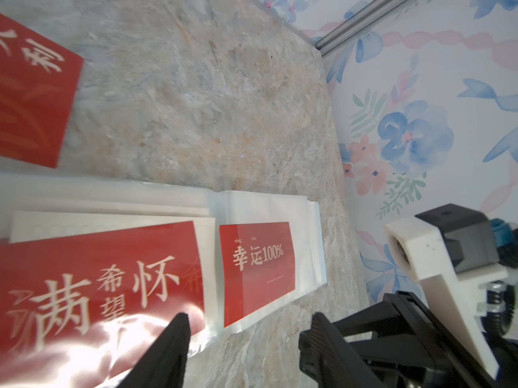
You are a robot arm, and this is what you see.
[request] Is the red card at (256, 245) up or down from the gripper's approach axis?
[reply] Down.
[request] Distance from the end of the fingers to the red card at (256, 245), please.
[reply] 6.7 inches.
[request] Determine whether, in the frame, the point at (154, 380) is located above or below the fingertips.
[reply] Below.
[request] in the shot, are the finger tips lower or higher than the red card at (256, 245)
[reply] Lower.
